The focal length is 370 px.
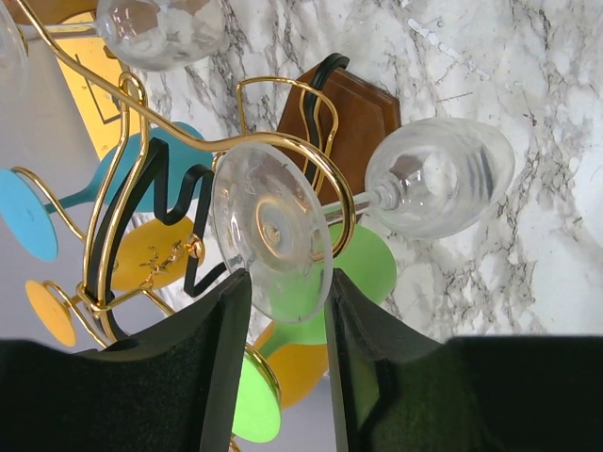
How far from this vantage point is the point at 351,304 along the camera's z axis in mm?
102

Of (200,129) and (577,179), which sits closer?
(577,179)

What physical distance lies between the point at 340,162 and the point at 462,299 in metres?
0.208

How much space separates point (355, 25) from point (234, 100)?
0.180 meters

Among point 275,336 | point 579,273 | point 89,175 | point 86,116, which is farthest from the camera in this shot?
point 89,175

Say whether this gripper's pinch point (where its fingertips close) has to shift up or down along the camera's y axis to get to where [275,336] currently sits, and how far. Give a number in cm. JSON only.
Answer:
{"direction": "down", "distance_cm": 5.3}

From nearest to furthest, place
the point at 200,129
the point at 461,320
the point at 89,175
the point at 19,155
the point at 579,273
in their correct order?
the point at 579,273
the point at 461,320
the point at 200,129
the point at 19,155
the point at 89,175

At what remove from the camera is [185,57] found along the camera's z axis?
11.38 inches

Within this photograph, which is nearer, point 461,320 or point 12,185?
point 12,185

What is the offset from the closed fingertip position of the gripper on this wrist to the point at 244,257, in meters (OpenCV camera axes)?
(-0.019, -0.007, 0.009)

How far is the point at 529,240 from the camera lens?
358mm

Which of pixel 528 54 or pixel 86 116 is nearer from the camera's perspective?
pixel 528 54

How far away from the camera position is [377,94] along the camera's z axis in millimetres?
367

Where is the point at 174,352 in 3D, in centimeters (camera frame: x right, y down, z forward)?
(-2.4, 2.3, 6.9)

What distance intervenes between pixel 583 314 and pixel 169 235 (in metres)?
0.394

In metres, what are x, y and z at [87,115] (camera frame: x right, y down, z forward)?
(-0.363, -0.193, 0.609)

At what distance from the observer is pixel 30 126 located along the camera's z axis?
0.577m

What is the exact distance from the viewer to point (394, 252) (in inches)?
17.27

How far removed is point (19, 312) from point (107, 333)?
1.484 ft

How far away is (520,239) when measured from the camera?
362mm

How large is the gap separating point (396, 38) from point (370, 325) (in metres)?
0.338

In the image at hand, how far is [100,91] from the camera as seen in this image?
0.571m

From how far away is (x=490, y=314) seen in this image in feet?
1.341

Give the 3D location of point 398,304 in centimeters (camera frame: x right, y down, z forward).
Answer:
(11.7, 9.3, 46.5)

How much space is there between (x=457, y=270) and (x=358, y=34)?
0.269 metres

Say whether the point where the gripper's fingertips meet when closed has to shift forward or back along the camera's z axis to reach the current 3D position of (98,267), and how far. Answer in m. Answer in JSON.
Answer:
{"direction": "forward", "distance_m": 0.062}

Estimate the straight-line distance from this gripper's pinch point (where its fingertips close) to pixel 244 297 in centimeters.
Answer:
2.3
